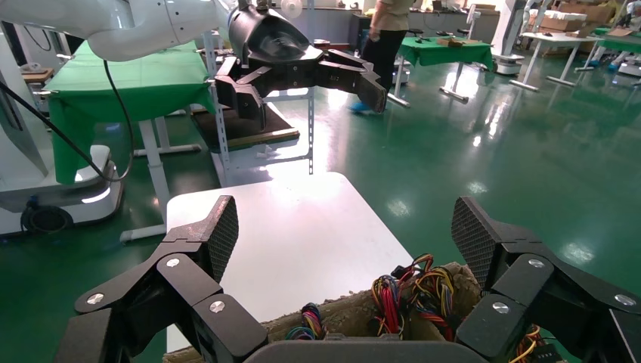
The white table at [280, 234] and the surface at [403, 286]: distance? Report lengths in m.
0.53 m
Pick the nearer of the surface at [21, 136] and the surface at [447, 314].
The surface at [447, 314]
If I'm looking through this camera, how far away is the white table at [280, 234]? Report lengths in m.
0.89 m
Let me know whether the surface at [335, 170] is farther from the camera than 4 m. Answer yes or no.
No
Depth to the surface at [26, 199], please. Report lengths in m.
1.63 m
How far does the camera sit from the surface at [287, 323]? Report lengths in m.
0.36 m
